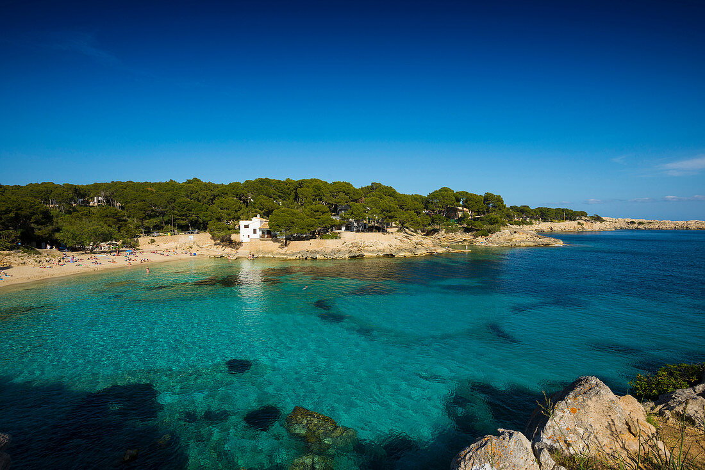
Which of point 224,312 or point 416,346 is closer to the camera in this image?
point 416,346

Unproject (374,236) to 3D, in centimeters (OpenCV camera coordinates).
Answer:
(473, 34, 6325)

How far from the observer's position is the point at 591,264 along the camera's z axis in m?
48.2

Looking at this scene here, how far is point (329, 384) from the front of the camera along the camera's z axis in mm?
14062

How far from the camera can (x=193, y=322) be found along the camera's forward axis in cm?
2198

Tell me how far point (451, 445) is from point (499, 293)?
2329cm

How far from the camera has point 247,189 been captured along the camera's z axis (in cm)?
7806

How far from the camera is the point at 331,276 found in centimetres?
3797

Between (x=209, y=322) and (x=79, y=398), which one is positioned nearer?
(x=79, y=398)

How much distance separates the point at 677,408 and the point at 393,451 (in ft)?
25.1

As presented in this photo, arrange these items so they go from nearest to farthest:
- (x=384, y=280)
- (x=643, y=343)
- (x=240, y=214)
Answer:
1. (x=643, y=343)
2. (x=384, y=280)
3. (x=240, y=214)

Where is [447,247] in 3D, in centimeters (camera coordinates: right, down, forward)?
(2097, 277, 6562)

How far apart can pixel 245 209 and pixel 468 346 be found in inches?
2158

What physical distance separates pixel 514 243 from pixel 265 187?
6467 centimetres

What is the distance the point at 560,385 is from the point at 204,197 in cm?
7367

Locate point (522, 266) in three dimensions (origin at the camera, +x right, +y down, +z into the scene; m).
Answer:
(26.00, 4.87, 45.38)

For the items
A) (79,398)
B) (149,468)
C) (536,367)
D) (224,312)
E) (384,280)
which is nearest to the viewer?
(149,468)

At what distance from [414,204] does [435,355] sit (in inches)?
2468

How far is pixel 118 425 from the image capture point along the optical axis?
36.3ft

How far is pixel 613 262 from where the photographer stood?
49312 millimetres

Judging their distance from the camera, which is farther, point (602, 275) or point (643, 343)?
point (602, 275)

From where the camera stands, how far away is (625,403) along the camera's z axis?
6934 millimetres

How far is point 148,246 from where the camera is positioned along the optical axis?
2280 inches
